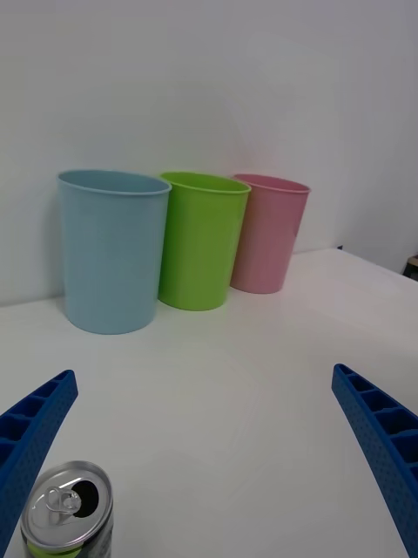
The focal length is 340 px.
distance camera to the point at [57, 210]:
22 in.
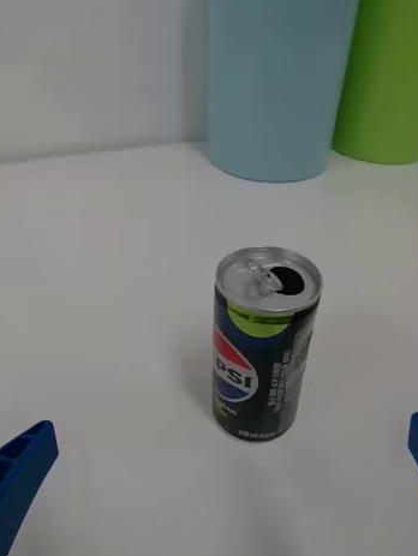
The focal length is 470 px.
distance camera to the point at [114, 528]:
9 in.
